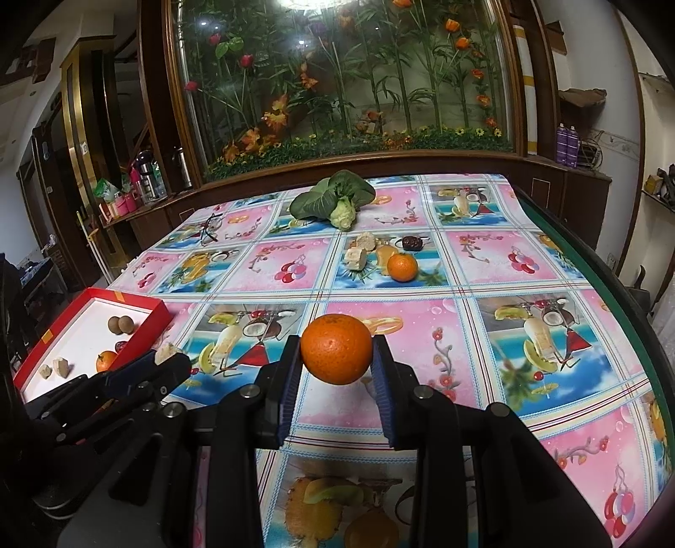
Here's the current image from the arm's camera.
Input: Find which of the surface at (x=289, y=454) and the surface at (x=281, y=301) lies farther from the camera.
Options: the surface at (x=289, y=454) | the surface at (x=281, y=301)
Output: the surface at (x=281, y=301)
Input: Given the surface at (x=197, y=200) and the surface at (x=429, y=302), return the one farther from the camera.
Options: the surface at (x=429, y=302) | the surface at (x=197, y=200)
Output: the surface at (x=197, y=200)
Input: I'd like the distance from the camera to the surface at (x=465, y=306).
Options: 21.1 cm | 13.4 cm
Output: 21.1 cm
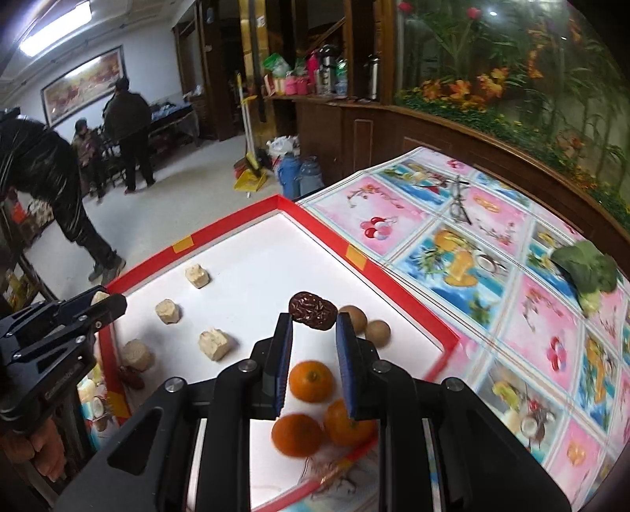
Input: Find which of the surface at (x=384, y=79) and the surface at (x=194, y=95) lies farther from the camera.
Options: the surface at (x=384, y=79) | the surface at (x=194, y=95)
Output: the surface at (x=194, y=95)
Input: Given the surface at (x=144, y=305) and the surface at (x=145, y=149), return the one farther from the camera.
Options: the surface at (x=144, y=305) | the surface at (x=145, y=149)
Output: the surface at (x=145, y=149)
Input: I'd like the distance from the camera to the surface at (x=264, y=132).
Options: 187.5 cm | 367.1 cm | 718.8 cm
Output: 187.5 cm
